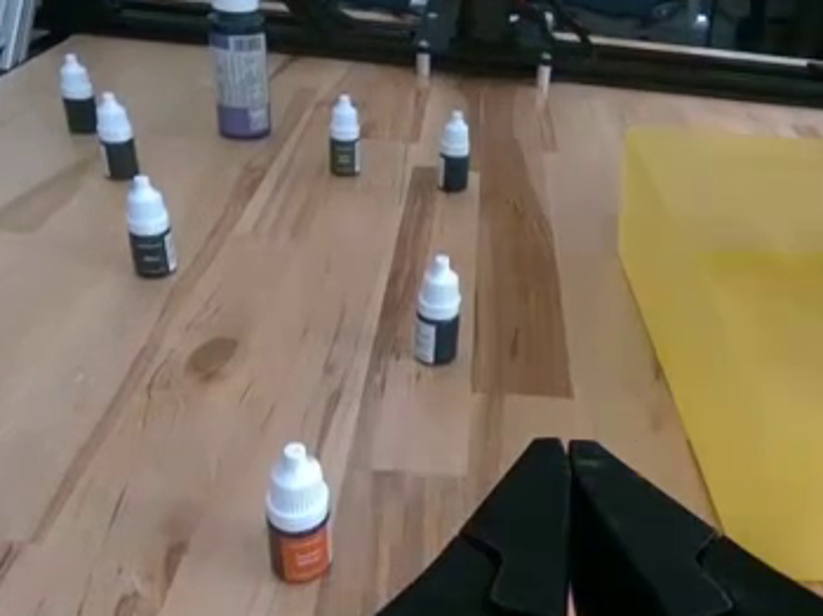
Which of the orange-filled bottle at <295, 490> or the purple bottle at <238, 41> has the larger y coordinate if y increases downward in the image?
The orange-filled bottle.
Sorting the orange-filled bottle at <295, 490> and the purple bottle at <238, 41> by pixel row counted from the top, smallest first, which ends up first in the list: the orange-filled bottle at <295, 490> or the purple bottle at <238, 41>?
The purple bottle.
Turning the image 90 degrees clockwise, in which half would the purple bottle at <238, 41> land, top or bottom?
Top.
